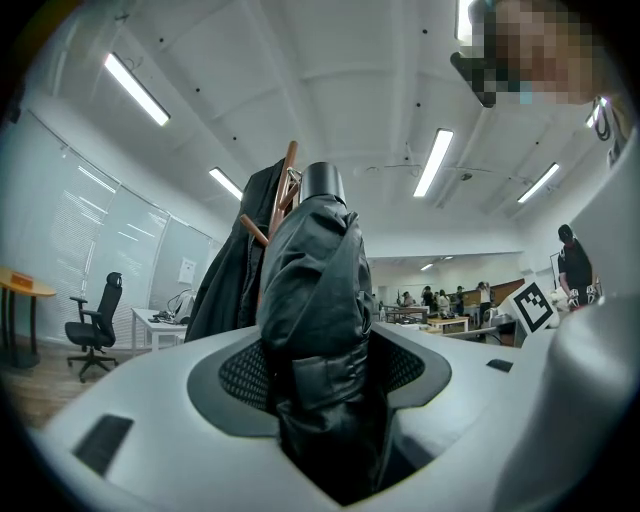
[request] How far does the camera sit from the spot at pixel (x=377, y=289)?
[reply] 491.7 centimetres
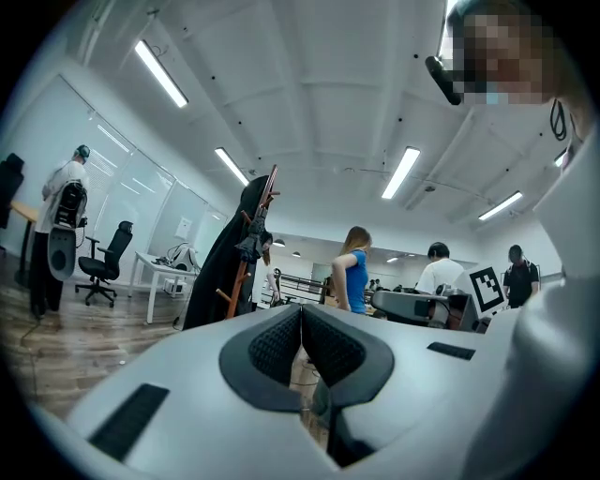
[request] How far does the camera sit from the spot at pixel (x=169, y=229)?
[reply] 265.2 centimetres
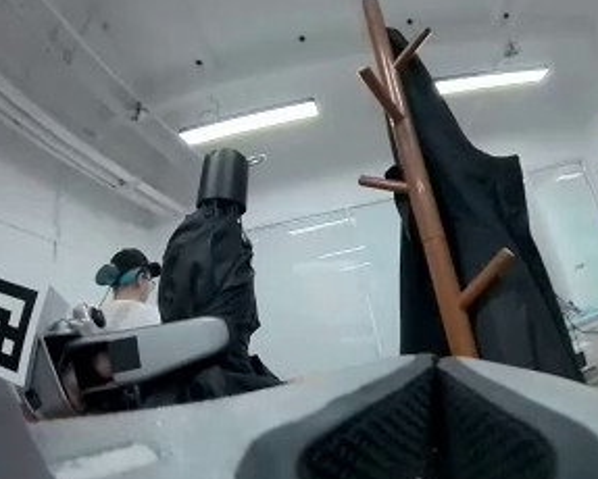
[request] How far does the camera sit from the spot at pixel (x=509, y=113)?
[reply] 342.3 centimetres
